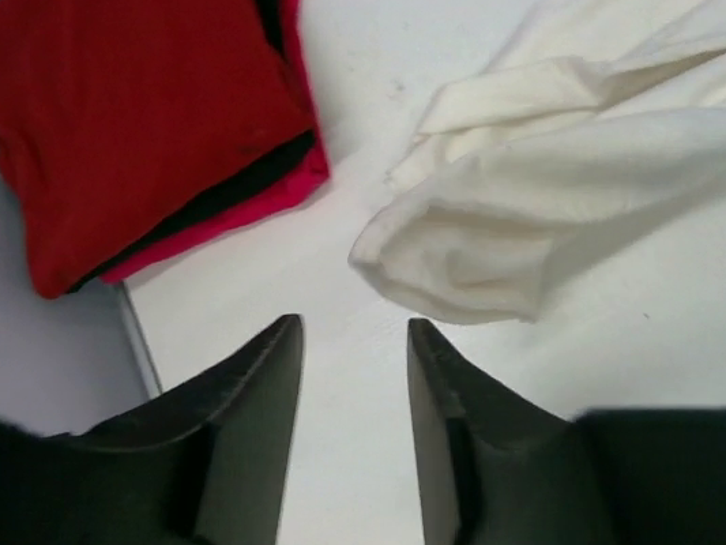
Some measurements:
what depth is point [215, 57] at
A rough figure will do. 35 cm
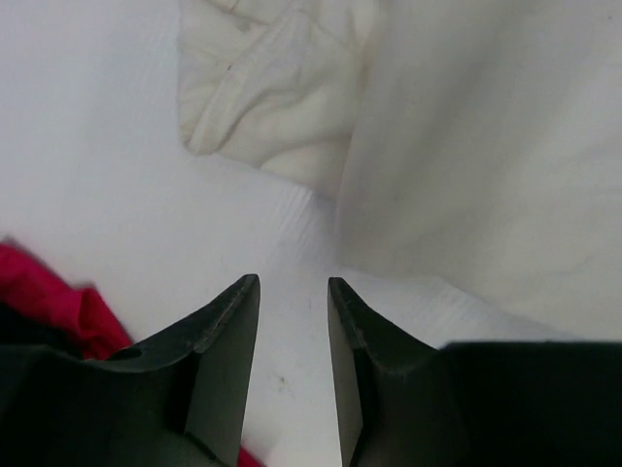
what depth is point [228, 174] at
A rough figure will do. 21 cm
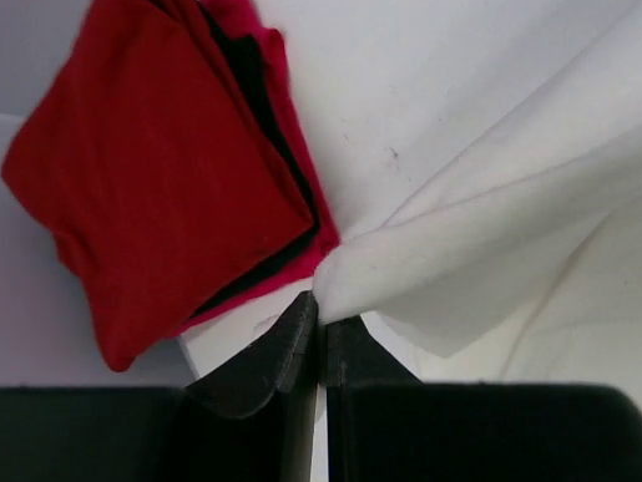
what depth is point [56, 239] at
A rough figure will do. 47 cm
